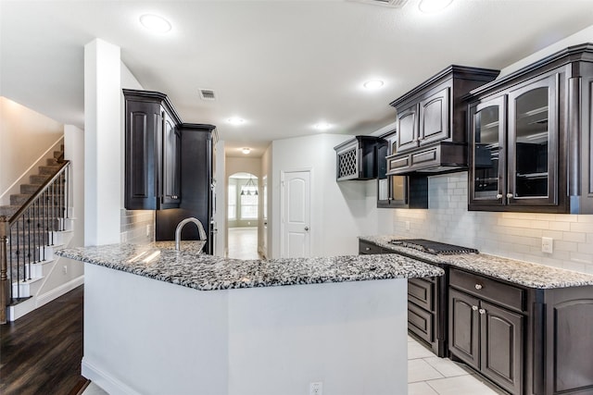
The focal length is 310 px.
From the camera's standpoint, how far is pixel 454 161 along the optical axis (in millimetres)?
2613

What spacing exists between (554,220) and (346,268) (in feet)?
5.91

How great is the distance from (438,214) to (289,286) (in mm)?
2614

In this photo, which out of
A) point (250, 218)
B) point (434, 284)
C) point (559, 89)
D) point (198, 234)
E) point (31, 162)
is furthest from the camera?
point (250, 218)

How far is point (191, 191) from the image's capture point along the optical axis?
12.3 feet

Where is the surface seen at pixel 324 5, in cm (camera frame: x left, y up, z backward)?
(-17, 118, -187)

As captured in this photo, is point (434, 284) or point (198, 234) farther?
point (198, 234)

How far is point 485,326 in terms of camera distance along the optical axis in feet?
7.41

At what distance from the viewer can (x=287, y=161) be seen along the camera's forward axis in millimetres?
5859

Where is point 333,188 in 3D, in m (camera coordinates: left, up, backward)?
(-0.65, 0.16, -5.45)

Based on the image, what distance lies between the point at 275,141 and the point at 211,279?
4.88 m

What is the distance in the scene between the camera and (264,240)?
771cm

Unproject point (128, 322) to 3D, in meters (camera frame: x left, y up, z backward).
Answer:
(1.04, -0.77, -1.90)

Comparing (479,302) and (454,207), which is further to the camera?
(454,207)

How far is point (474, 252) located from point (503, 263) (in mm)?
467

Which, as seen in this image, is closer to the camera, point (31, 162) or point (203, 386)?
point (203, 386)

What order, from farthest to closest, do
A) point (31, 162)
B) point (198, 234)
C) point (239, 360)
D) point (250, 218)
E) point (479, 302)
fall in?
point (250, 218) → point (31, 162) → point (198, 234) → point (479, 302) → point (239, 360)

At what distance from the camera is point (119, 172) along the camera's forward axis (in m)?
2.41

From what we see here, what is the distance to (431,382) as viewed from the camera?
7.75ft

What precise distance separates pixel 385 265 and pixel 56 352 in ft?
9.92

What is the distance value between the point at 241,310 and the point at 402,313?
850 millimetres

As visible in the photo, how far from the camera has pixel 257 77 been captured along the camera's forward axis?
2965mm

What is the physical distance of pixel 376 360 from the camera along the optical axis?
1606 millimetres
